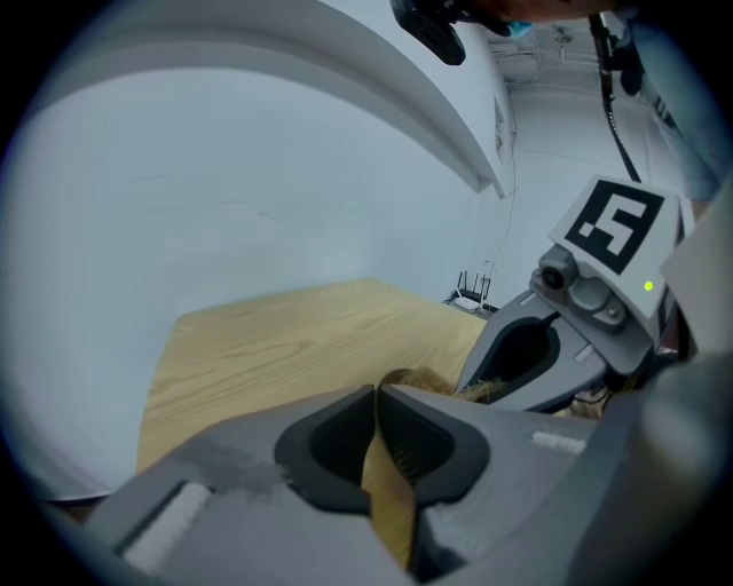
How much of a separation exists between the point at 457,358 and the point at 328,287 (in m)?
0.368

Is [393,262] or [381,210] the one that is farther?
[393,262]

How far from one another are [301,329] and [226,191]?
33.0cm

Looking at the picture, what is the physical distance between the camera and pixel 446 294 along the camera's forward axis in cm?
122.9

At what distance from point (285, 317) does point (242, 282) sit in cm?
15.9

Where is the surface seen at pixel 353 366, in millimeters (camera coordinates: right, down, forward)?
(-20, 96, 228)

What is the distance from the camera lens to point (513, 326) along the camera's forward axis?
11.1 cm

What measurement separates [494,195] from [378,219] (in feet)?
4.919

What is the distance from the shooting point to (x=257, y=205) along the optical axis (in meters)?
0.320

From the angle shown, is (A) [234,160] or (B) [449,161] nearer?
(A) [234,160]

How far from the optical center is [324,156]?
37.0cm

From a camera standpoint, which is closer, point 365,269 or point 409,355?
point 409,355

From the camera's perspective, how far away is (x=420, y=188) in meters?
0.651

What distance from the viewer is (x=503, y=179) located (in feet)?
3.501

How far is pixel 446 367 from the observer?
0.771ft

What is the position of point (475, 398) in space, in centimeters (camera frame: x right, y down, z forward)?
(8.0, 7.5, 10.5)

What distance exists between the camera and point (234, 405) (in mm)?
145
